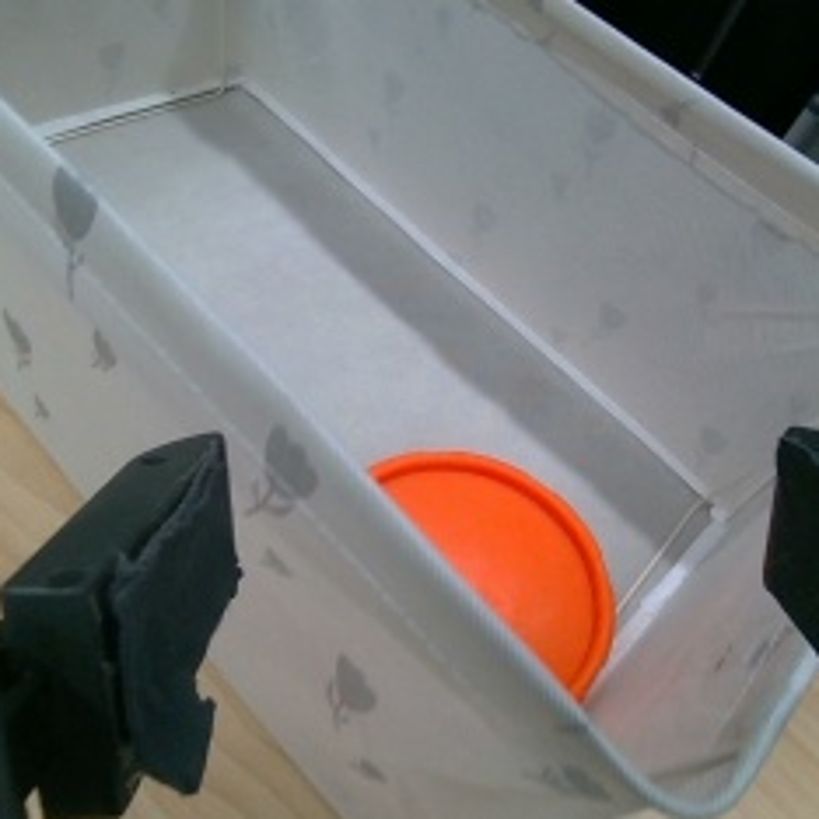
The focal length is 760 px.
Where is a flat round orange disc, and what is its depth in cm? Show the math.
Pixel: (505, 558)
Edge pixels: (434, 452), (610, 643)
Size in pixels = √((610 - 434)² + (643 - 452)²) = 260 px
Physical size ≈ 12.6 cm
Depth = focal length × physical size / size in pixels = 760 × 12.6 / 260 = 36.8 cm
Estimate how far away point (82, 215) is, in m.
0.20
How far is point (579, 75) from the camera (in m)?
0.39
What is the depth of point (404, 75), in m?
0.46
